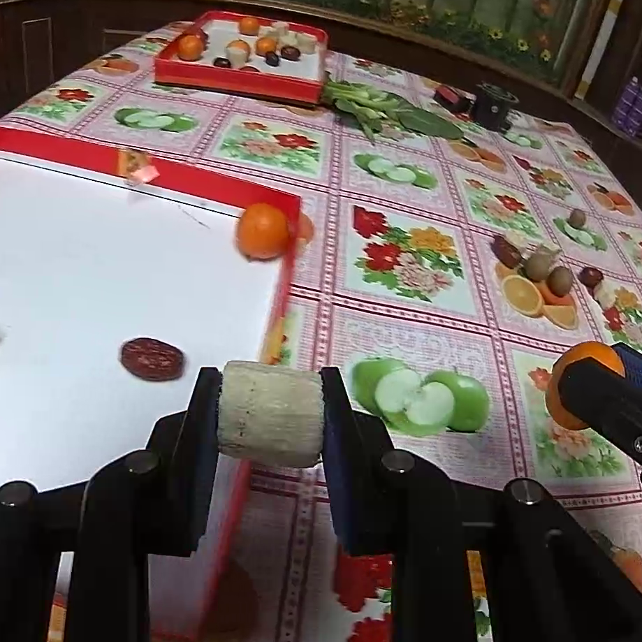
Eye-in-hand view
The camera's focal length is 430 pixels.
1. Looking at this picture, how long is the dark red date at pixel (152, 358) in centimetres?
2.9 cm
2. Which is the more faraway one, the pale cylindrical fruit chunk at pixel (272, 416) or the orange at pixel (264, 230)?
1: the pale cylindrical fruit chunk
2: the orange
2
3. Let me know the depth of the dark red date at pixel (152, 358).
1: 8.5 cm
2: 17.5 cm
2
